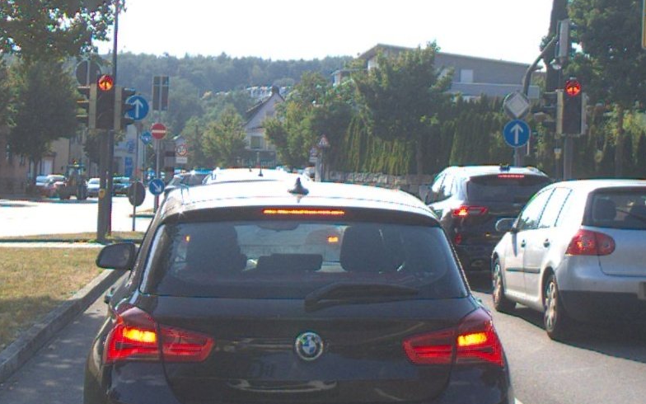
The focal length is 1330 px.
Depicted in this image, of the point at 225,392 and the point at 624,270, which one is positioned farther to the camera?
the point at 624,270

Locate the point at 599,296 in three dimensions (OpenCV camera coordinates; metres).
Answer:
(2.49, 0.81, 12.20)

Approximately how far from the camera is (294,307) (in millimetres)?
4910

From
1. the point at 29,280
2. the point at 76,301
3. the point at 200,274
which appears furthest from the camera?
the point at 29,280

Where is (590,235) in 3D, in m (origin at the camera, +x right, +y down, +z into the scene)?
(2.44, 0.29, 12.33)

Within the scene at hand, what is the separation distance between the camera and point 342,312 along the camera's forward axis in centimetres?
494

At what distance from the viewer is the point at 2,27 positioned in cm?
1594

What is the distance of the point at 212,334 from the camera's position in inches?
192

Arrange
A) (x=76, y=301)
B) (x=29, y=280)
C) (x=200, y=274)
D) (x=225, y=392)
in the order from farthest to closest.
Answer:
(x=29, y=280), (x=76, y=301), (x=200, y=274), (x=225, y=392)

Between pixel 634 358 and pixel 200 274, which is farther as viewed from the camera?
pixel 634 358

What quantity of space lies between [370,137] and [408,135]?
513 inches

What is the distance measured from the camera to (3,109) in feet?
249

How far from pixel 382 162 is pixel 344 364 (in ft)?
217

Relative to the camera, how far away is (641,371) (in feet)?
34.9

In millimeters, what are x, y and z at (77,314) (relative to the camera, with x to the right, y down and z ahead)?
(-2578, 1128, 13873)

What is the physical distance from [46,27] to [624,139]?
44491 mm

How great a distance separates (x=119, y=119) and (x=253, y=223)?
934 inches

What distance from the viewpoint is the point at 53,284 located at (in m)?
16.3

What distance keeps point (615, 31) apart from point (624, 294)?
4285cm

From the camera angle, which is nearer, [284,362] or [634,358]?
[284,362]

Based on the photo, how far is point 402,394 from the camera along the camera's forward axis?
4937 mm

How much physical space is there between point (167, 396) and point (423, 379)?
94cm

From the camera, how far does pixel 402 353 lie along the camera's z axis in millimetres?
4932
